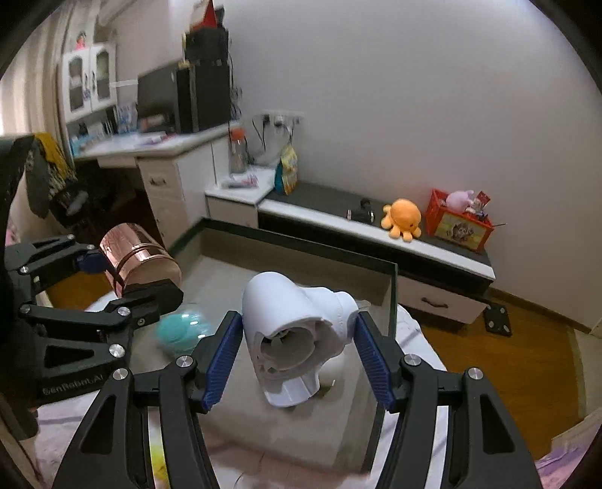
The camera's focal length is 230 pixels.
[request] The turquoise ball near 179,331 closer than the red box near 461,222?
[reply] yes
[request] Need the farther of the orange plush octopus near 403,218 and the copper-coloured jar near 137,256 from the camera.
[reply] My answer is the orange plush octopus.
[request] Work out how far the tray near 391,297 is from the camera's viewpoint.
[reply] The tray near 391,297 sits about 9.6 inches away.
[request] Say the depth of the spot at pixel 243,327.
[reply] I'd say 4.1 inches.
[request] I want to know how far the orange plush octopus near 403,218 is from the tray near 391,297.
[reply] 29.6 inches
